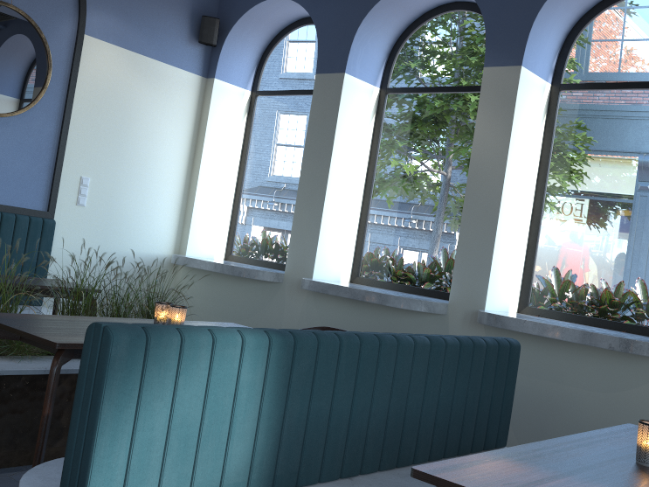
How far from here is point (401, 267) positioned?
6.28 metres

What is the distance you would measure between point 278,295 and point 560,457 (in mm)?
4496

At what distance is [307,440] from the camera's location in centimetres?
250

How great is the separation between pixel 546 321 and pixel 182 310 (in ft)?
8.07

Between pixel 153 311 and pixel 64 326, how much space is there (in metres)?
1.55

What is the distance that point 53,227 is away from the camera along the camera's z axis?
6340 mm

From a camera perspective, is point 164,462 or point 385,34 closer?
point 164,462

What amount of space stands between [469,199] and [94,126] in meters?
3.25

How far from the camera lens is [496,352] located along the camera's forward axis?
3.39 meters

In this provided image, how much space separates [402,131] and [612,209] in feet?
6.40

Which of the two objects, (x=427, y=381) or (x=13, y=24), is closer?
(x=427, y=381)

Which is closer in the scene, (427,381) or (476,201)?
(427,381)

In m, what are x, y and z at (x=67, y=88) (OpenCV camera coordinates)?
(-2.07, -1.25, 6.38)

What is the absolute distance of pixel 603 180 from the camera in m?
5.24

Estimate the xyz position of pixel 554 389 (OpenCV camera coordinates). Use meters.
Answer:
(1.44, 0.92, 4.79)

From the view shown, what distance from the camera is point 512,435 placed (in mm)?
4943

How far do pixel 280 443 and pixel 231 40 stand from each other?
557cm

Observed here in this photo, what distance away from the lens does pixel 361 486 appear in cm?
262

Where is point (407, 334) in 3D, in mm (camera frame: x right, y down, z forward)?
(320, 349, 2968)

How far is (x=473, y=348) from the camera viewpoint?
128 inches

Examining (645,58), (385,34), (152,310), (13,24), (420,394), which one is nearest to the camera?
(420,394)

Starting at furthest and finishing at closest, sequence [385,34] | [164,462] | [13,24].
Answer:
1. [385,34]
2. [13,24]
3. [164,462]

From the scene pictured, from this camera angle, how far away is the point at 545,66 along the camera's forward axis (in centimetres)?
544
